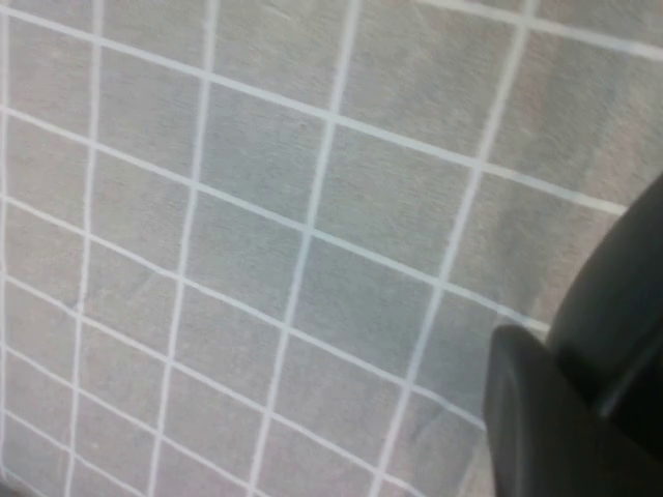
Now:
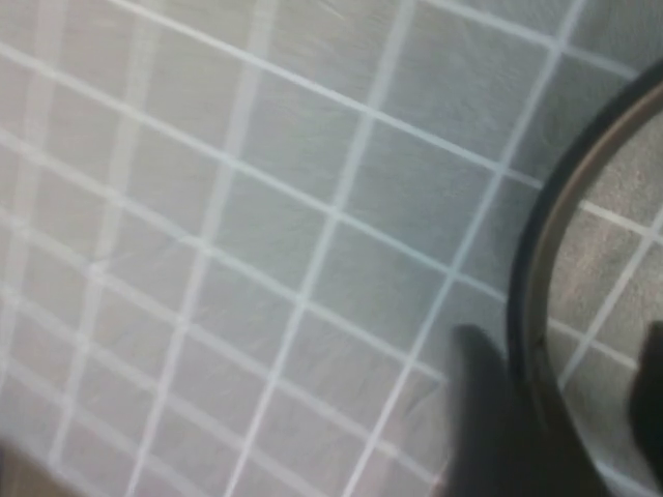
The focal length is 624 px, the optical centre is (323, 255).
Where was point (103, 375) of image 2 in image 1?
[99, 420]
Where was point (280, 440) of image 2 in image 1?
[283, 478]
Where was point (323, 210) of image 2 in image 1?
[296, 229]
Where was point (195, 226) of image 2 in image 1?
[168, 258]
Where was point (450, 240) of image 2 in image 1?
[433, 249]
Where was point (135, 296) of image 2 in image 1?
[119, 337]
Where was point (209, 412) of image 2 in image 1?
[208, 453]
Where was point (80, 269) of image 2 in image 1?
[63, 313]
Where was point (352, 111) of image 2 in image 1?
[312, 118]
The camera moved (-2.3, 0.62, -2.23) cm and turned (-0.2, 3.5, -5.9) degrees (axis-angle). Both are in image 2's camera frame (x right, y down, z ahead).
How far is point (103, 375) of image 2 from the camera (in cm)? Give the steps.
In image 1: (99, 420)
Lens distortion: small
Without the rotation = (99, 420) rotated by (0.2, -3.5, 5.9) degrees = (39, 395)
Disparity in x = 39 - 103 = -64 px
Pixels from centre = 39 - 323 = -284 px
Depth = (focal length * move right - pixels from centre * move ahead) / disparity = (624 * (-2.3) - (-284) * (-2.23)) / (-64) = (-1435.2 - 633.32) / (-64) = -2068.52 / (-64) = 32.3 cm
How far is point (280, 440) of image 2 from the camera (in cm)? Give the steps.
In image 1: (283, 478)
Lens distortion: small
Without the rotation = (283, 478) rotated by (0.2, -3.5, 5.9) degrees = (222, 470)
Disparity in x = 222 - 280 = -58 px
Pixels from centre = 222 - 323 = -101 px
Depth = (focal length * move right - pixels from centre * move ahead) / disparity = (624 * (-2.3) - (-101) * (-2.23)) / (-58) = (-1435.2 - 225.23) / (-58) = -1660.43 / (-58) = 28.6 cm
